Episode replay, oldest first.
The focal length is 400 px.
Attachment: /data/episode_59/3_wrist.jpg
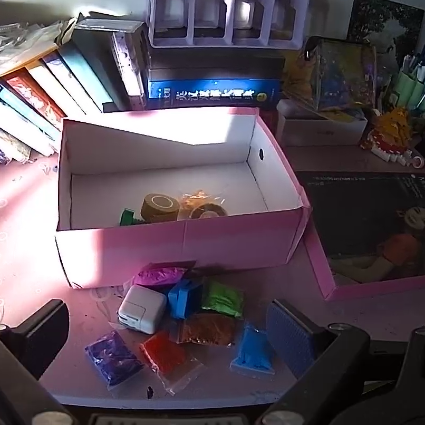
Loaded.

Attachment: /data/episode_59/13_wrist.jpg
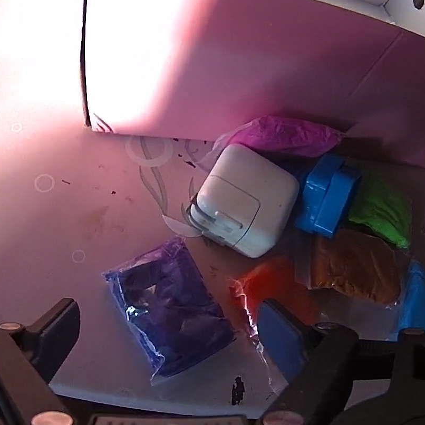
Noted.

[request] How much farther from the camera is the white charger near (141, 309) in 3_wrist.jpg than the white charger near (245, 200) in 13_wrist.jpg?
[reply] 235 mm
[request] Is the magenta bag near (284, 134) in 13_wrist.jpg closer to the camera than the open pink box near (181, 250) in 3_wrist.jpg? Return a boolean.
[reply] true
